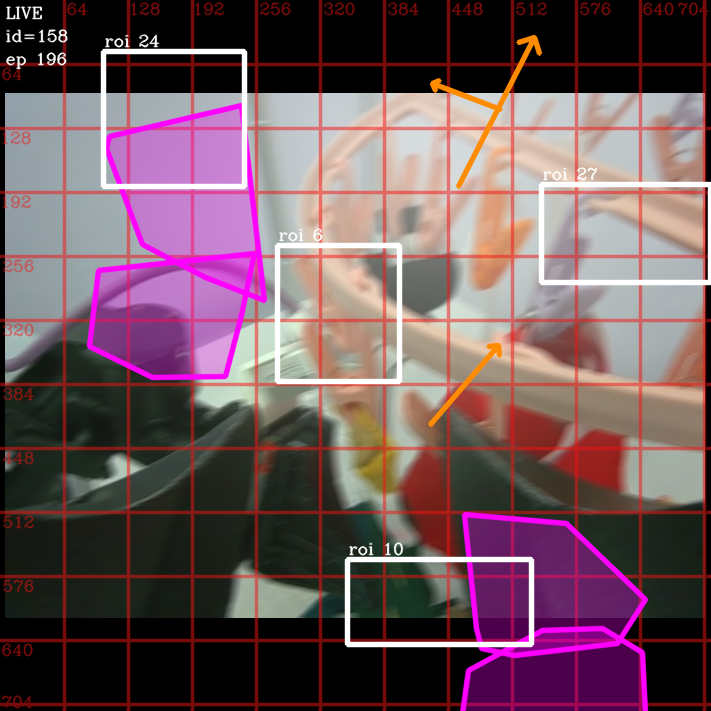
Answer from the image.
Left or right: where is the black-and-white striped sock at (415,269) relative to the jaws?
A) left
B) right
B) right
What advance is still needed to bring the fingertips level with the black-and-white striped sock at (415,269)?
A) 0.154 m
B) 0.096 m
A) 0.154 m
